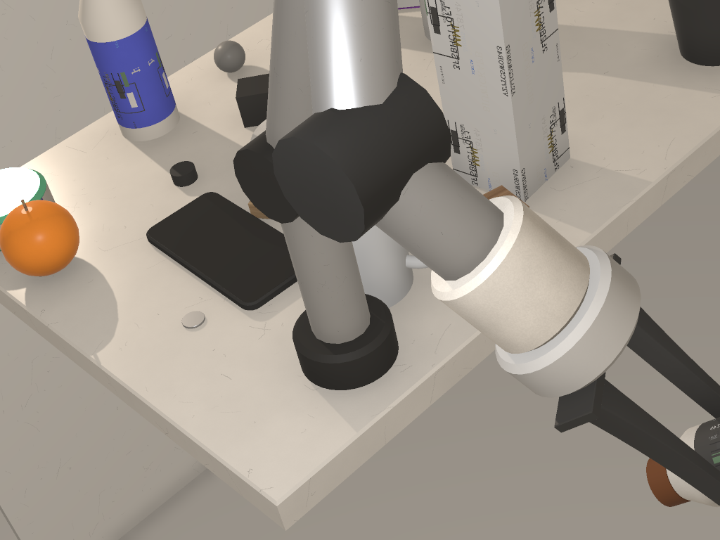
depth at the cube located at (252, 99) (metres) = 1.128
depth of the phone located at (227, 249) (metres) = 0.996
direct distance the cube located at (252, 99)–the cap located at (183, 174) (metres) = 0.102
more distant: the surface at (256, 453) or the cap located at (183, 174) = cap located at (183, 174)
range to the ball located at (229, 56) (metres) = 1.209
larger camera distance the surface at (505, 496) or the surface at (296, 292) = surface at (505, 496)
